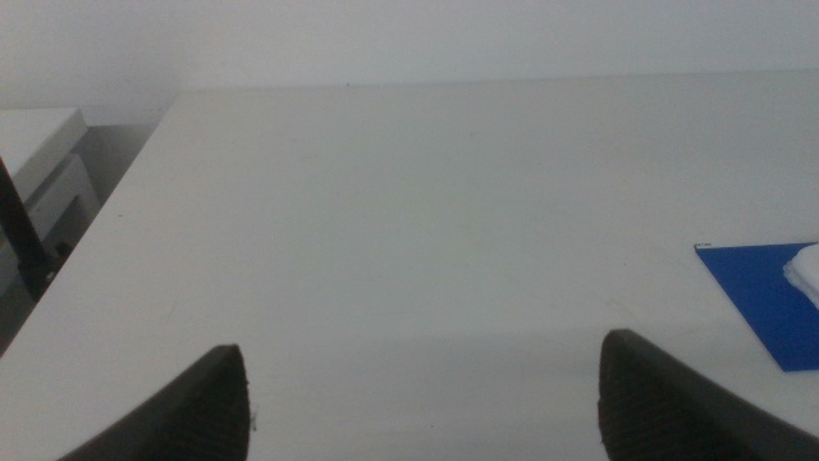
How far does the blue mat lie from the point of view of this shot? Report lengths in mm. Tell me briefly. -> Somewhere near 316 millimeters.
